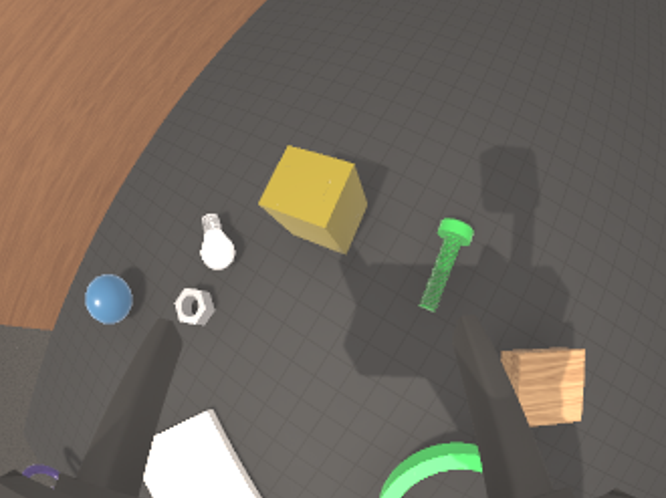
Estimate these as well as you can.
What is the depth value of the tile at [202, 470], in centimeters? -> It's about 21.5 centimeters away.
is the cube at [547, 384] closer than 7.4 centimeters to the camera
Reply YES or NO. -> NO
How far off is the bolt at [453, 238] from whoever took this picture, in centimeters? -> Roughly 21.1 centimeters.
